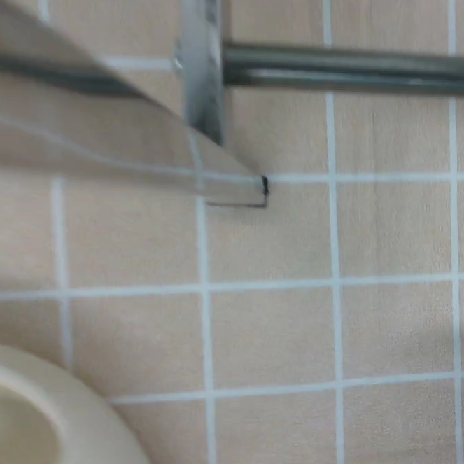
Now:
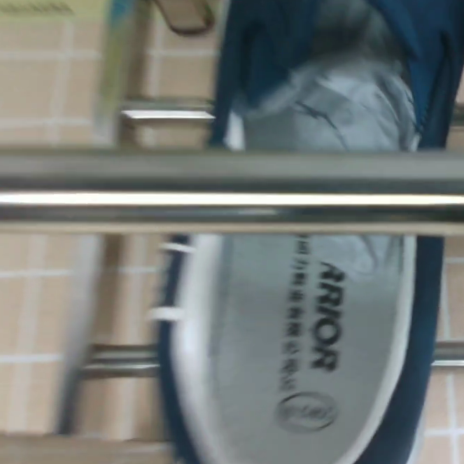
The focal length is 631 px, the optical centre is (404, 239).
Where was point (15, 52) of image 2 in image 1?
out of view
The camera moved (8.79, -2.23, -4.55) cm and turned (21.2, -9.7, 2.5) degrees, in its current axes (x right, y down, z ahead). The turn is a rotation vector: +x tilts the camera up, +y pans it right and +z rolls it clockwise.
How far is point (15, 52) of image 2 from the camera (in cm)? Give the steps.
Match in image 1: out of view, so can't triangulate
Depth ~ 34.8 cm
